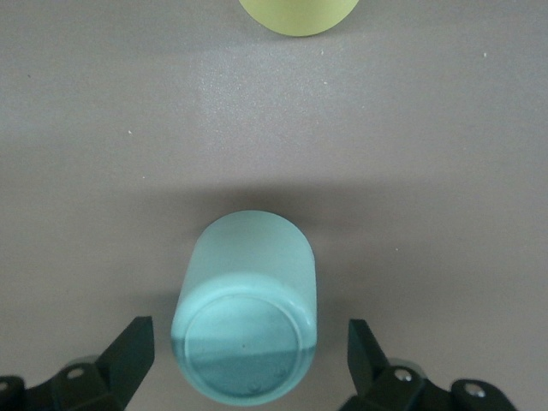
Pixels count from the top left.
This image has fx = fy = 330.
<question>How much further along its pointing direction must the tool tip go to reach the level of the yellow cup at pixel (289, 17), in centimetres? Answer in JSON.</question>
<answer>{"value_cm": 1.7}</answer>
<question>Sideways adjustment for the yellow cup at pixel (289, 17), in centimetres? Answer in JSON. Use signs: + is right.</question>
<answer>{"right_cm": 1.8}</answer>
